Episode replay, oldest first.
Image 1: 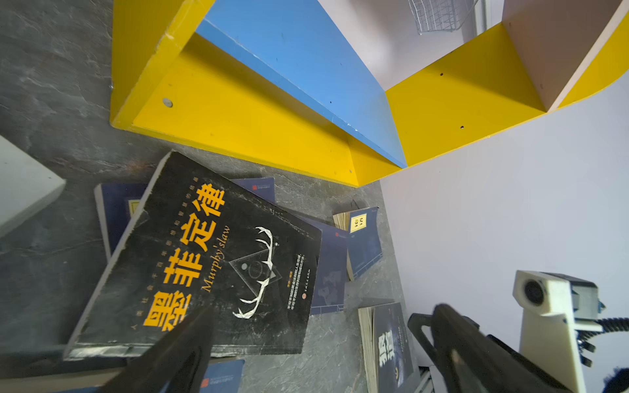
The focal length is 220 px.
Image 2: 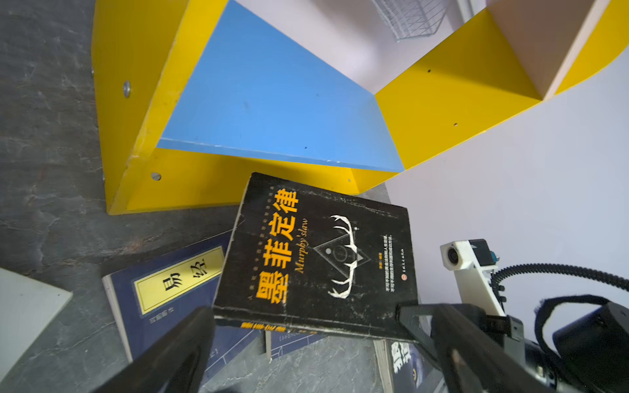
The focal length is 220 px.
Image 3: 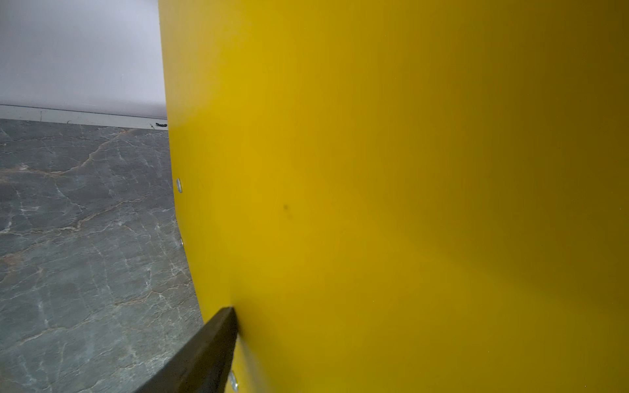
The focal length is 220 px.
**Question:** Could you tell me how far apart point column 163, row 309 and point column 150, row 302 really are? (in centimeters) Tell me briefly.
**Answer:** 1.5 centimetres

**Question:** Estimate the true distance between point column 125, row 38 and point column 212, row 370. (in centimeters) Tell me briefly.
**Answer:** Around 33.8 centimetres.

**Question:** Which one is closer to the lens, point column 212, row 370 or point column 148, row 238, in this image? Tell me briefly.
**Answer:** Point column 212, row 370, it seems.

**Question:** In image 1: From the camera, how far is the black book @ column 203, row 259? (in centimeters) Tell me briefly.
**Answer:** The depth is 20.3 centimetres.

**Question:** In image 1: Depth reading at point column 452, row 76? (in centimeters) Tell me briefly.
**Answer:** 48.7 centimetres, roughly.

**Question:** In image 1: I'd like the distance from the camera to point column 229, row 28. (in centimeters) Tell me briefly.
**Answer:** Depth: 15.1 centimetres.

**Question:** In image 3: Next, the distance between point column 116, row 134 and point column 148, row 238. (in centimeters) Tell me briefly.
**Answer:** ~14.2 centimetres

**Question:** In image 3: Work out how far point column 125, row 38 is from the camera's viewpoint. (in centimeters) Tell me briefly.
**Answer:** Close to 25.2 centimetres.

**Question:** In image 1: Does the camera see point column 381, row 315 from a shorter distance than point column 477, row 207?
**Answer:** Yes.

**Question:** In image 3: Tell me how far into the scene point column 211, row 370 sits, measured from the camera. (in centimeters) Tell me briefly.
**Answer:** About 7.4 centimetres.

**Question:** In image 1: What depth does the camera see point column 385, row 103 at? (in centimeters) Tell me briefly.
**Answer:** Close to 52.4 centimetres.

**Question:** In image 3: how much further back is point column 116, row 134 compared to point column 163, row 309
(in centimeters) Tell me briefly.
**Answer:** Roughly 5.2 centimetres farther from the camera.

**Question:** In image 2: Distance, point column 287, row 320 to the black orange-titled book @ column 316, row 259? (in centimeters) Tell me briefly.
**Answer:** Straight line: 6.1 centimetres.

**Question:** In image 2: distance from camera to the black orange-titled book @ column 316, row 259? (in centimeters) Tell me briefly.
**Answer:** Roughly 23.3 centimetres.

